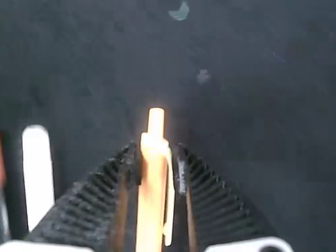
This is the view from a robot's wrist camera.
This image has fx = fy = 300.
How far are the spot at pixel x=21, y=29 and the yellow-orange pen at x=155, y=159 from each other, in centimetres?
8.1 centimetres
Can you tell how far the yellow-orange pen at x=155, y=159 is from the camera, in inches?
5.0 inches
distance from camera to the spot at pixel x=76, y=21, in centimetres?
13.3 centimetres
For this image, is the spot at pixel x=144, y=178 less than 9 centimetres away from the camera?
No
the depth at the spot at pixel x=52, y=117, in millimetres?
143 millimetres
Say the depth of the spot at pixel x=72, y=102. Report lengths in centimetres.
14.2 centimetres
